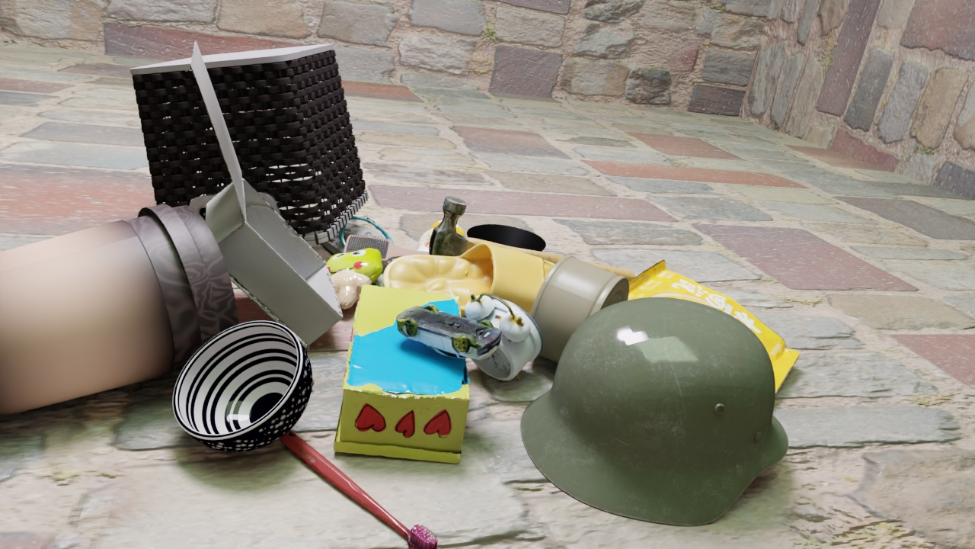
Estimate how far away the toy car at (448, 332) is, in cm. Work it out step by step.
Opposite edges: (396, 316), (497, 348)
Physical size parallel to the image plane: about 10.3 cm
Size in the image = sqrt((497 - 396)^2 + (348 - 316)^2) = 106 px
Focal length: about 700 px
Distance from the camera = focal length * physical size / size in the image = 700 * 10.3 / 106 = 68.0 cm
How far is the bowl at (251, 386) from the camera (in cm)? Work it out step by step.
Opposite edges: (174, 386), (312, 386)
Physical size parallel to the image plane: about 12.5 cm
Size in the image = 312 - 174 = 138 px
Distance from the camera = focal length * physical size / size in the image = 700 * 12.5 / 138 = 63.4 cm
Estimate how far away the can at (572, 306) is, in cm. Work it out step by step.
Opposite edges: (540, 354), (626, 277)
Physical size parallel to the image plane: about 13.7 cm
Size in the image = sqrt((626 - 540)^2 + (354 - 277)^2) = 115 px
Distance from the camera = focal length * physical size / size in the image = 700 * 13.7 / 115 = 83.4 cm
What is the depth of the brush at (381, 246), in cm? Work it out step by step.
Opposite edges: (347, 236), (426, 254)
Physical size parallel to the image plane: about 11.3 cm
Size in the image = sqrt((426 - 347)^2 + (254 - 236)^2) = 81 px
Distance from the camera = focal length * physical size / size in the image = 700 * 11.3 / 81 = 97.7 cm
